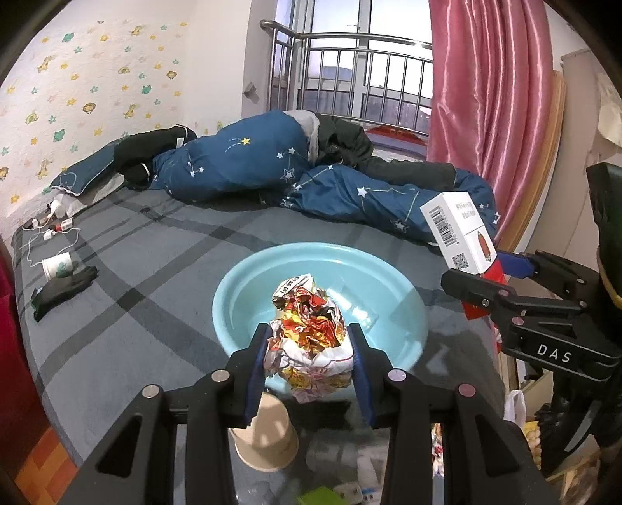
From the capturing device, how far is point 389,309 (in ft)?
1.133

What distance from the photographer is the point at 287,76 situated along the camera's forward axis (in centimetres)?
147.4

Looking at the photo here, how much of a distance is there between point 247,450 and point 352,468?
0.408ft

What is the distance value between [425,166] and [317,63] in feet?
5.175

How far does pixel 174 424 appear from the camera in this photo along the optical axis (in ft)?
0.203

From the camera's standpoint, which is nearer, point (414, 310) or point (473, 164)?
point (414, 310)

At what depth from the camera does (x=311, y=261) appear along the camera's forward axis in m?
0.404

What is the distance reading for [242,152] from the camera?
57.9 centimetres

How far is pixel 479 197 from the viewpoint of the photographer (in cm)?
59.6

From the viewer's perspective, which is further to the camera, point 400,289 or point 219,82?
point 219,82

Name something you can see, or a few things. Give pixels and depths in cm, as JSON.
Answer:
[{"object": "crumpled wrapper", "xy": [307, 334], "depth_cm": 10.4}, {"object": "grey checked bedspread", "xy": [156, 272], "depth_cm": 45.3}, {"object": "light blue basin", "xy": [397, 307], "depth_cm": 33.0}, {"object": "tan paper cup", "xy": [266, 439], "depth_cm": 15.6}]

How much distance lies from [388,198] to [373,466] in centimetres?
57.1

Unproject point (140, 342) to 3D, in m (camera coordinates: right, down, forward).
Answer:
(-0.268, 0.118, 0.305)

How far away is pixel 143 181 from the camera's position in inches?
35.47

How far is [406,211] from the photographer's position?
0.557 m

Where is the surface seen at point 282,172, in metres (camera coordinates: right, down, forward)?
(-0.068, -0.280, 0.652)

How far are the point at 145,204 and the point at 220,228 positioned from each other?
0.470 meters

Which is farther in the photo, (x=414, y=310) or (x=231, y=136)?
(x=231, y=136)
